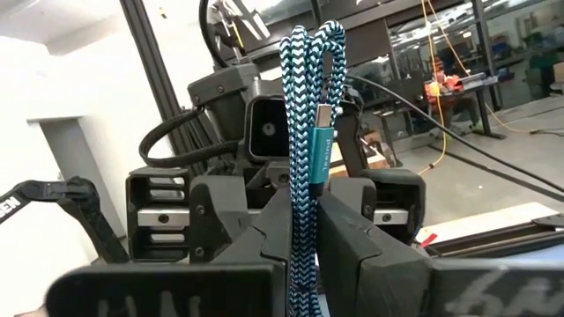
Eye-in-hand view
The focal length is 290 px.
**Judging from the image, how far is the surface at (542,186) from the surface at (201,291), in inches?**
127 inches

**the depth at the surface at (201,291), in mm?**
35 millimetres

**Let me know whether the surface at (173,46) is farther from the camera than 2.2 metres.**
yes

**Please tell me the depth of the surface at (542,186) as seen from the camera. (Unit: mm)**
2369 millimetres

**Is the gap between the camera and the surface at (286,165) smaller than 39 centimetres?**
yes

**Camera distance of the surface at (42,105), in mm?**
3667 millimetres

